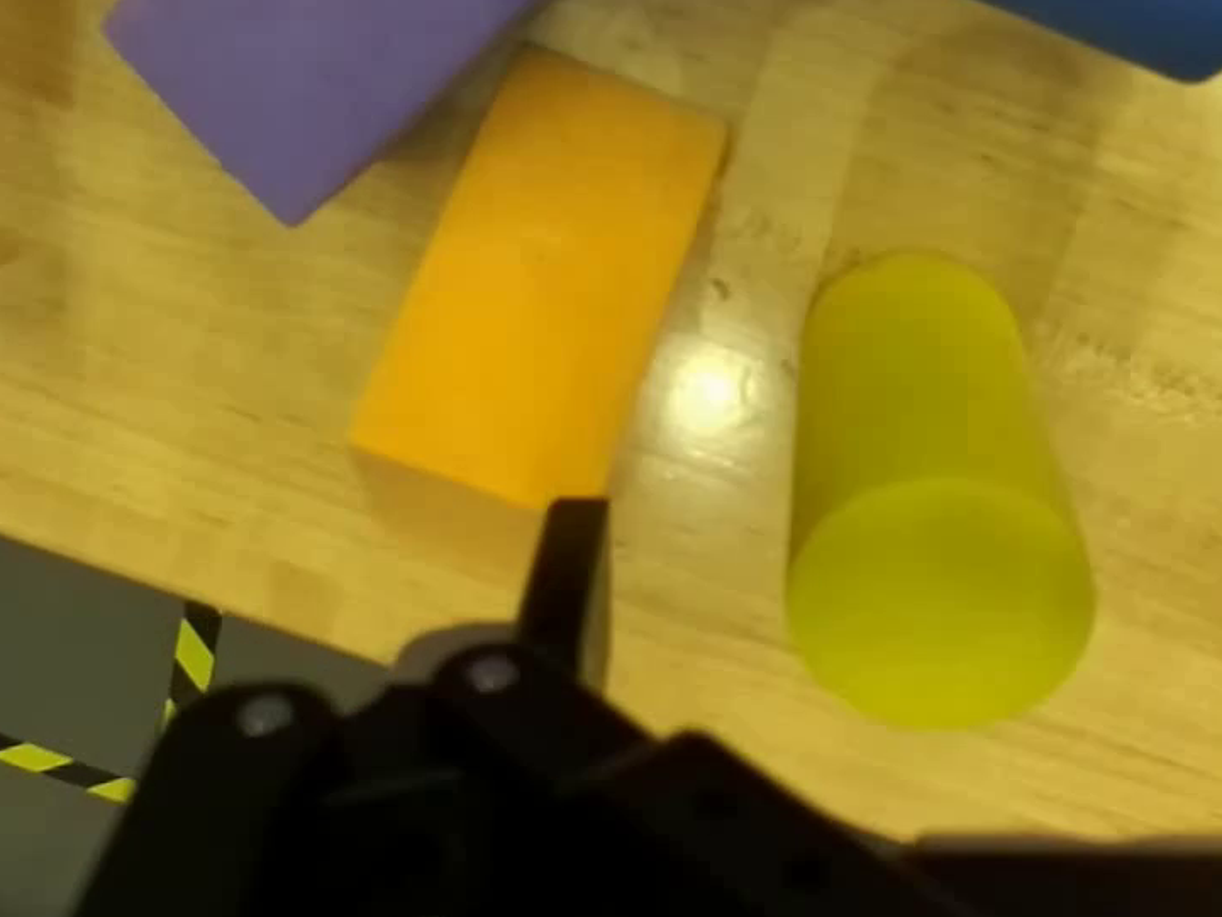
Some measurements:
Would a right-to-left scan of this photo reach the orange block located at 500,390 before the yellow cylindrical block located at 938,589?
No.
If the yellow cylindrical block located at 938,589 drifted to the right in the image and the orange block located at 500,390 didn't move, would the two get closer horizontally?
No.
